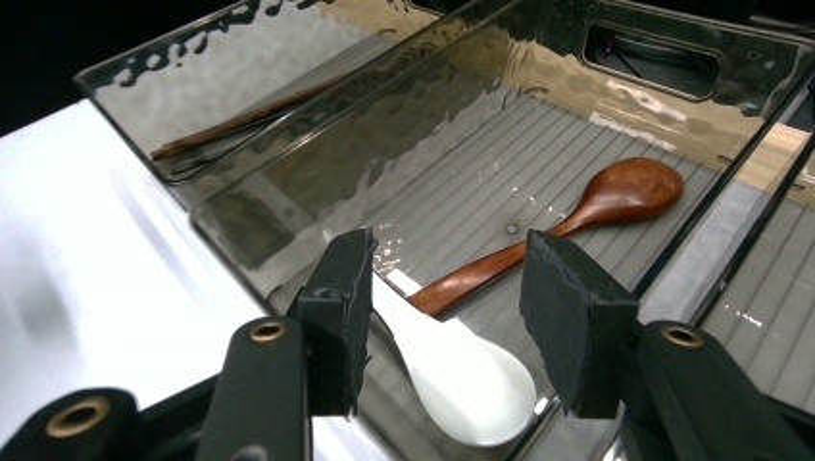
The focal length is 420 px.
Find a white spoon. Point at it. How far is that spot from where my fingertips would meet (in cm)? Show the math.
Where the fingertips would meet: pixel (440, 254), depth ≈ 11.2 cm
White spoon: pixel (452, 369), depth ≈ 17.4 cm
Ahead = object depth - fingertip depth = 17.4 - 11.2 = 6.2 cm
Right of the fingertips ≈ 1.0 cm
Down from the fingertips ≈ 5.2 cm
Distance = √(ahead² + right² + down²) = √(6.2² + 1.0² + 5.2²) = 8.2 cm
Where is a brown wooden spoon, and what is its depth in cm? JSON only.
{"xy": [575, 218], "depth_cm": 22.9}
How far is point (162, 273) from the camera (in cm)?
25.6
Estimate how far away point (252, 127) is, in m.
0.34
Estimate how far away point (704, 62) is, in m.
0.23
